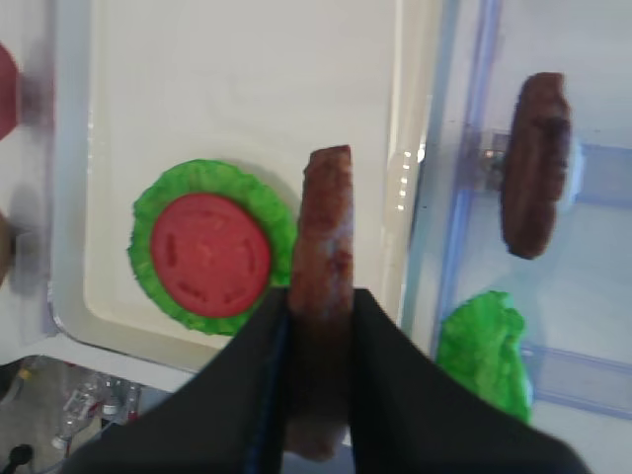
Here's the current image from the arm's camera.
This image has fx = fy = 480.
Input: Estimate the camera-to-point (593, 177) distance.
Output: roughly 282 mm
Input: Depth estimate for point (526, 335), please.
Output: roughly 304 mm
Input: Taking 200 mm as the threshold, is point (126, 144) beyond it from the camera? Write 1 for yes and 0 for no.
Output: 1
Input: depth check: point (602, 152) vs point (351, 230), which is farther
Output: point (602, 152)
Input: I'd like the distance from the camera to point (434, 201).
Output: roughly 308 mm
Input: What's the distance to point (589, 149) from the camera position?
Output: roughly 281 mm
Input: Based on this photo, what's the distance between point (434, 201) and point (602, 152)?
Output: roughly 97 mm
